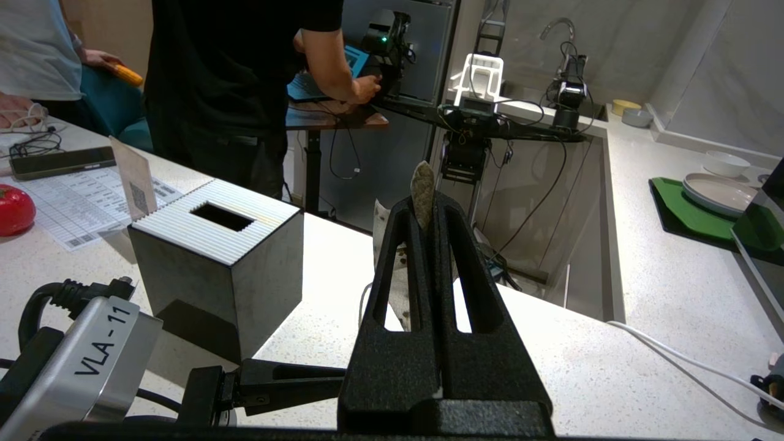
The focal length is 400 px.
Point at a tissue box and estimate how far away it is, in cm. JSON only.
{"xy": [214, 269], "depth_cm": 39.3}
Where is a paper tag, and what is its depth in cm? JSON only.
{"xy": [422, 185], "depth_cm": 12.3}
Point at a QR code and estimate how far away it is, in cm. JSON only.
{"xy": [138, 184], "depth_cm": 56.9}
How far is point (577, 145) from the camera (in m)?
1.42
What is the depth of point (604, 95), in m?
1.77
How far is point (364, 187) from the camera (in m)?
1.88
